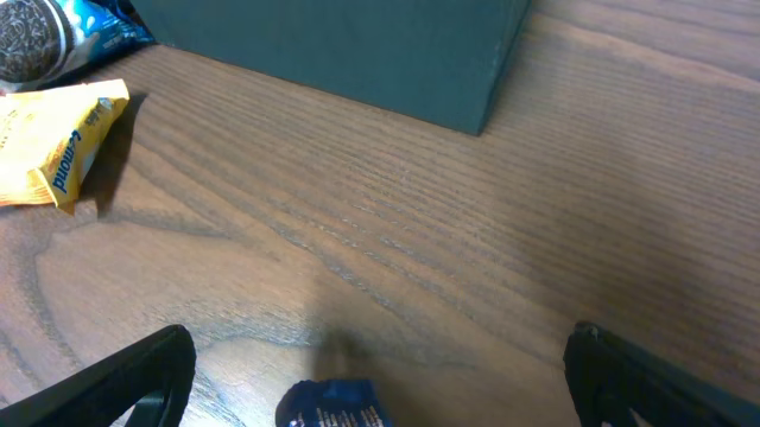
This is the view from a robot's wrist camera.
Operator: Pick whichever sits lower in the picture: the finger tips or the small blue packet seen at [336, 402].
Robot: the small blue packet seen at [336, 402]
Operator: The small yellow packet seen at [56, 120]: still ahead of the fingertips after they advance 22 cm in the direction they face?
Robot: no
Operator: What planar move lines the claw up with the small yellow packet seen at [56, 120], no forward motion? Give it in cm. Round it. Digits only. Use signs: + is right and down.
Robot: [-15, -4]
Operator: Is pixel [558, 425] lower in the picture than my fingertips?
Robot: yes
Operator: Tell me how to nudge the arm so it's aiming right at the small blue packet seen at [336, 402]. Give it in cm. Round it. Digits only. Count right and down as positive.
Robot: [-1, 3]
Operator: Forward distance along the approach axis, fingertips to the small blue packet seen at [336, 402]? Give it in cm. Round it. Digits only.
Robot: 1
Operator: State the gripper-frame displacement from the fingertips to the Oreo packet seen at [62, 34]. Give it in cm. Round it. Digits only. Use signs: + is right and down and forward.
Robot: [-17, -7, 15]
